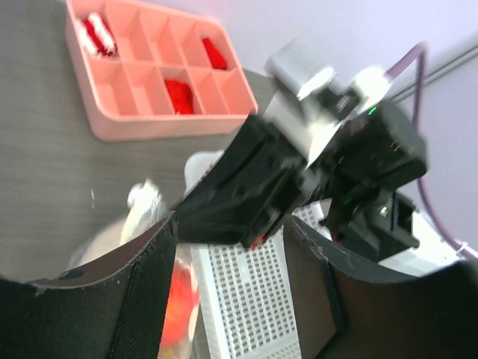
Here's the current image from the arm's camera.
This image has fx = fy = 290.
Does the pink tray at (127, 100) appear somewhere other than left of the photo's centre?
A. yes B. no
B.
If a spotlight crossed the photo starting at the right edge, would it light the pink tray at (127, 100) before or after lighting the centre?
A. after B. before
A.
